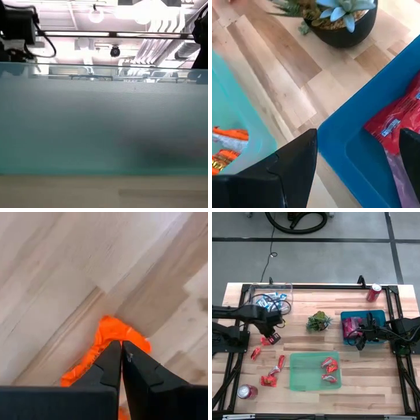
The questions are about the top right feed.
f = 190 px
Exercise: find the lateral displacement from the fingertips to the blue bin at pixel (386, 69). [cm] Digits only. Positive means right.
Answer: +3.0
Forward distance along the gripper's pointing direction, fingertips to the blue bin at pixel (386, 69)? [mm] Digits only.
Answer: 86
